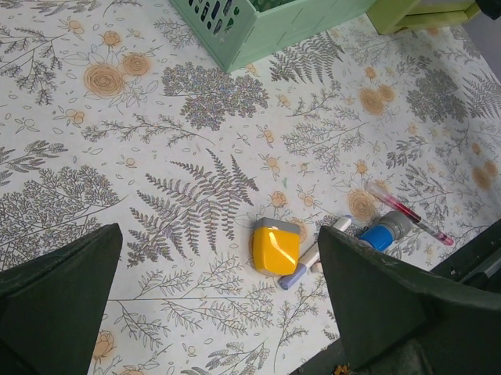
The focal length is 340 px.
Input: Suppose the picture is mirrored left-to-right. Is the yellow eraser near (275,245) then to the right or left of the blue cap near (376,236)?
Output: right
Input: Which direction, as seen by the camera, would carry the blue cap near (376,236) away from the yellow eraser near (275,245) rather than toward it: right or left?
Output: right
